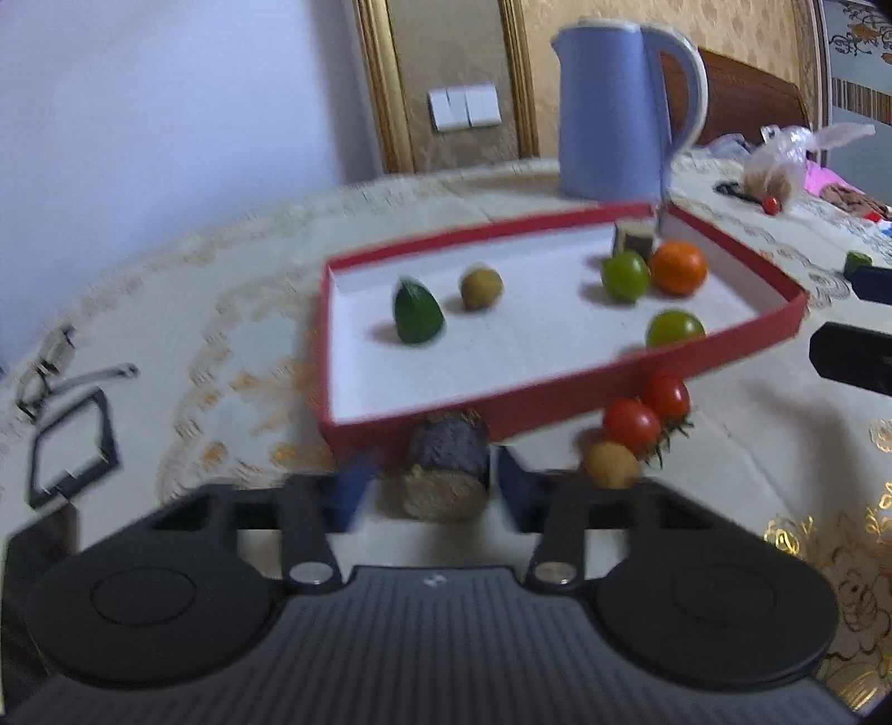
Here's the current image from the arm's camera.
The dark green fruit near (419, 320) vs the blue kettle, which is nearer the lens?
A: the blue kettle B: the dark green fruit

B

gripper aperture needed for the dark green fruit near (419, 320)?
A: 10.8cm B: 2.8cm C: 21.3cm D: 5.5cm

B

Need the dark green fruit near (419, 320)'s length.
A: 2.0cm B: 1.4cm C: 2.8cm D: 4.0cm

D

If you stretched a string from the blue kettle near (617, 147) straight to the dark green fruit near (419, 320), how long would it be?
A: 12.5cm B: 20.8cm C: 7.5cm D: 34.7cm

D

